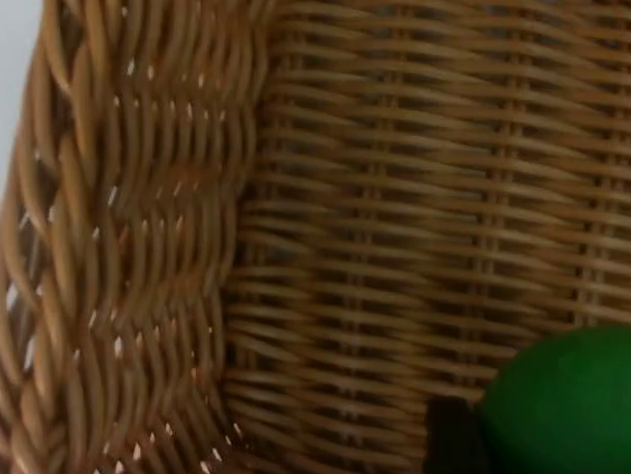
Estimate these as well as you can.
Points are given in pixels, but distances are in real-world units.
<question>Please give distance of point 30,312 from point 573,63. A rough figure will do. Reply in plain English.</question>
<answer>The distance from point 30,312 to point 573,63 is 136 millimeters.</answer>
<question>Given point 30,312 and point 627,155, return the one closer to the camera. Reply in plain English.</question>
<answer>Comparing point 30,312 and point 627,155, the smaller distance from the camera belongs to point 30,312.</answer>
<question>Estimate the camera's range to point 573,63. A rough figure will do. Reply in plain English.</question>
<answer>From the lens, point 573,63 is about 170 millimeters away.</answer>
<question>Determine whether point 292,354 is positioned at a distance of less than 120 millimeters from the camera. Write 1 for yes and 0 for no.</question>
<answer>0</answer>
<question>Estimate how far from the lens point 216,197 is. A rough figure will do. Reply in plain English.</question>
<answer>In this image, the depth of point 216,197 is roughly 170 millimeters.</answer>
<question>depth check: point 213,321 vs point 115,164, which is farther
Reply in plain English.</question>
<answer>Of point 213,321 and point 115,164, the more remote from the camera is point 213,321.</answer>
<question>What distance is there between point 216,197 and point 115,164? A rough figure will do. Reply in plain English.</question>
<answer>The estimated distance from point 115,164 to point 216,197 is 40 millimeters.</answer>
